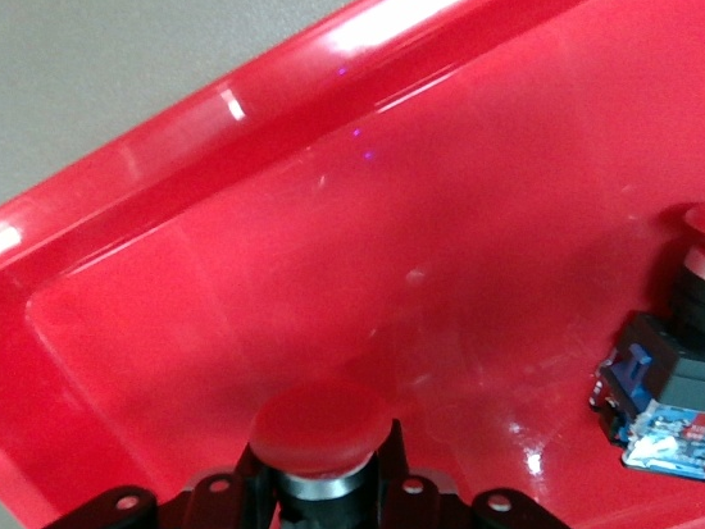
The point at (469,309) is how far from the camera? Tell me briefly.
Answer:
About 16.3 cm.
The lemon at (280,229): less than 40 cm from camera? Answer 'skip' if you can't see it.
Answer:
skip
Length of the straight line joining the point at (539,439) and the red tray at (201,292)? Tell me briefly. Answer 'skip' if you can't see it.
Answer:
Roughly 13.0 cm in a straight line.
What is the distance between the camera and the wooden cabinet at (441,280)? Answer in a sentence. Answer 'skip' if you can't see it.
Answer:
skip
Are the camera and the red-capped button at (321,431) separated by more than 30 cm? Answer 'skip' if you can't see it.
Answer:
No.
